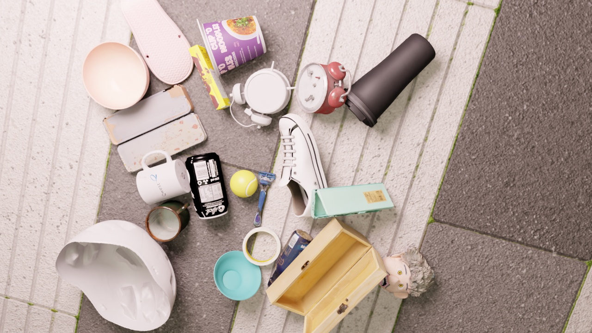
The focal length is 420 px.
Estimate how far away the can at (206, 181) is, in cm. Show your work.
Edges: (201, 154), (214, 218)
Real size ~ 15.4 cm
Size in the image = sqrt((214 - 201)**2 + (218 - 154)**2) = 65 px
Depth = focal length * real size / size in the image = 420 * 15.4 / 65 = 99.5 cm
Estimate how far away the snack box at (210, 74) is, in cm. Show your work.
Edges: (195, 45), (225, 108)
Real size ~ 16.1 cm
Size in the image = sqrt((225 - 195)**2 + (108 - 45)**2) = 70 px
Depth = focal length * real size / size in the image = 420 * 16.1 / 70 = 96.6 cm
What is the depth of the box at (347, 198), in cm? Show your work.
Edges: (311, 205), (389, 196)
Real size ~ 17.6 cm
Size in the image = sqrt((389 - 311)**2 + (205 - 196)**2) = 79 px
Depth = focal length * real size / size in the image = 420 * 17.6 / 79 = 93.6 cm
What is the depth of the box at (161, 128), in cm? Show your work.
Edges: (111, 143), (193, 105)
Real size ~ 21.5 cm
Size in the image = sqrt((193 - 111)**2 + (143 - 105)**2) = 90 px
Depth = focal length * real size / size in the image = 420 * 21.5 / 90 = 100.3 cm
